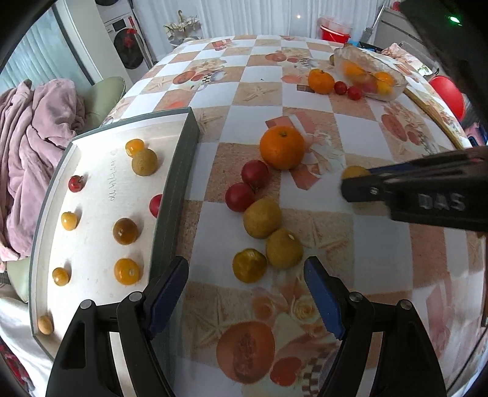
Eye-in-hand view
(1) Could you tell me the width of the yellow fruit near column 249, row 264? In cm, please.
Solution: 2.2 centimeters
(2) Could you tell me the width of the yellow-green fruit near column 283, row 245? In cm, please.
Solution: 2.4 centimeters
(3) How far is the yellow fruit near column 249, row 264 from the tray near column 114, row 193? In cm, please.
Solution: 15.7 centimeters
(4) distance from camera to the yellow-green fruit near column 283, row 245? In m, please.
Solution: 0.114 meters
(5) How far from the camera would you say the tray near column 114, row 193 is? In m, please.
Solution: 0.163 meters
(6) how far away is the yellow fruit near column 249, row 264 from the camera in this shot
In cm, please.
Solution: 11.7 centimeters
